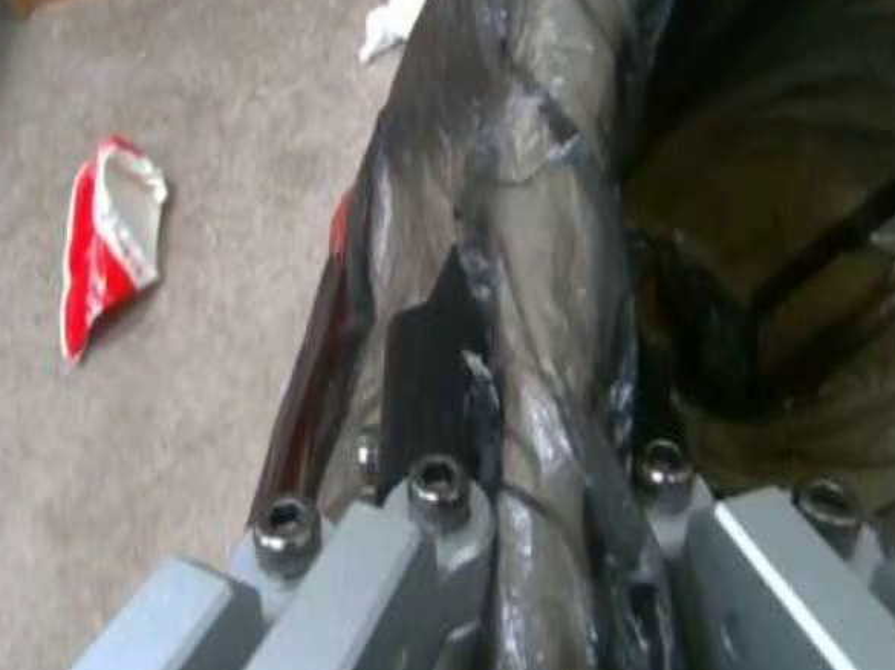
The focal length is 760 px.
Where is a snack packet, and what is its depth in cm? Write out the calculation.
Position in the image: (109, 242)
Edge pixels: (66, 246), (159, 256)
Size in the image = √((159 − 66)² + (256 − 246)²) = 94 px
Actual size ≈ 8.3 cm
Depth = focal length × actual size / size in the image = 760 × 8.3 / 94 = 67.1 cm
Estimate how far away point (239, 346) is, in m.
0.630
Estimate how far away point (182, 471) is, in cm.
58.8
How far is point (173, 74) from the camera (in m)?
0.810
